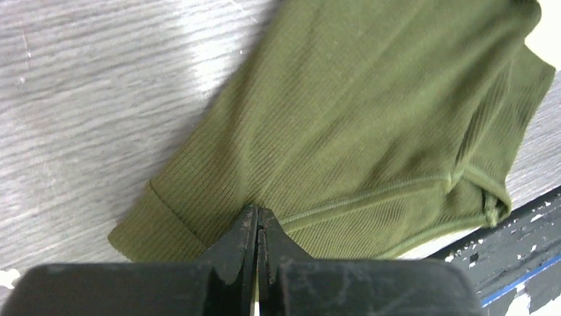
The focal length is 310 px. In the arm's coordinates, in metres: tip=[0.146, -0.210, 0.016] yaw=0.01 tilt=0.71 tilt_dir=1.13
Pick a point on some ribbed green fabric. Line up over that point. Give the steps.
Ribbed green fabric: pixel (357, 135)
Going straight down, the gripper lands at: (253, 211)
Error right in the image ≈ 0.055 m
Error up in the image ≈ 0.034 m
Image right, in the arm's axes = (cos(yaw), sin(yaw)) = (cos(0.01), sin(0.01)) = (1.000, 0.010)
Image up, in the arm's axes = (-sin(yaw), cos(yaw)) = (-0.010, 1.000)
Move = error right * image right + error up * image up = 0.055 * (1.000, 0.010) + 0.034 * (-0.010, 1.000) = (0.055, 0.035) m
Target = tip + move = (0.146, -0.210) + (0.055, 0.035) = (0.201, -0.175) m
Length of the move = sqrt(0.055^2 + 0.035^2) = 0.065 m
Already lined up (within 0.02 m)? 0.065 >= 0.02, so no
